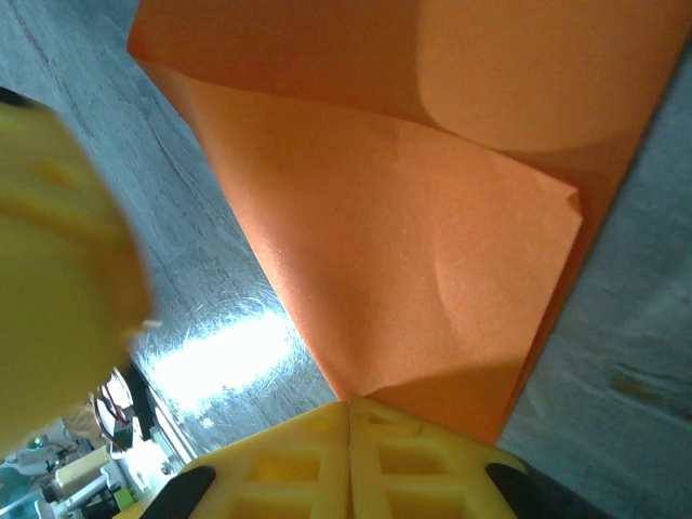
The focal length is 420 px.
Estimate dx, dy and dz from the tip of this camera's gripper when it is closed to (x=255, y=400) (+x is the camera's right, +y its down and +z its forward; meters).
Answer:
(-0.032, 0.012, 0.048)

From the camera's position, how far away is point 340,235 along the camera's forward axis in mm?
76

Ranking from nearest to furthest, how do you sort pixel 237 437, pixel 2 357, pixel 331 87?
1. pixel 2 357
2. pixel 331 87
3. pixel 237 437

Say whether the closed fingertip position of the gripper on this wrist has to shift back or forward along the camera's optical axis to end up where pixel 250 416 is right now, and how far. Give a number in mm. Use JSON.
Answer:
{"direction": "forward", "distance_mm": 57}

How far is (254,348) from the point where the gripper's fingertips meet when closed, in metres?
0.046

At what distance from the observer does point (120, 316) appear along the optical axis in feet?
0.141

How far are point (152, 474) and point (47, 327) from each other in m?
0.441

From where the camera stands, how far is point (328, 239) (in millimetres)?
79

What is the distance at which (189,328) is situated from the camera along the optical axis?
0.560 feet

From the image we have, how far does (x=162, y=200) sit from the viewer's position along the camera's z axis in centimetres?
14.6

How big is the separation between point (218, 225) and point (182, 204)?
0.024 meters

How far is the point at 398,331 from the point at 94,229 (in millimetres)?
49

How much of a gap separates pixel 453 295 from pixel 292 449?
0.037 m

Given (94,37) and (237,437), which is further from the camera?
(237,437)

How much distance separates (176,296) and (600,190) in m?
0.159

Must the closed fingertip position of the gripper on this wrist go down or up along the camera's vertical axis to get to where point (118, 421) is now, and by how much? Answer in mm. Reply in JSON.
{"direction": "down", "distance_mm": 102}

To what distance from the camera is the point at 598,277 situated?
47mm

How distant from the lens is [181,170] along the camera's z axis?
125 millimetres

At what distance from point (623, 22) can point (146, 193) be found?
155mm

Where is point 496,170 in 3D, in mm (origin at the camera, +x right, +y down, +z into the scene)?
(18, -11, 50)

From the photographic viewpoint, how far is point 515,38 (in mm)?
44

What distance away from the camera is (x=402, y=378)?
0.252 ft

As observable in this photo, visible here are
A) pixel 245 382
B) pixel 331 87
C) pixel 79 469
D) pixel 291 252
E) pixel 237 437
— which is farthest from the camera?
pixel 79 469

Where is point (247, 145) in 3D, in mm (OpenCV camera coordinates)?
(-21, -24, 90)

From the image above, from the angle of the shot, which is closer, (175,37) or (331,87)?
(331,87)

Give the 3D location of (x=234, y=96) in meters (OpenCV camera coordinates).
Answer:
(-0.023, -0.034, 0.087)

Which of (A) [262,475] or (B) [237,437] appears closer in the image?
(A) [262,475]
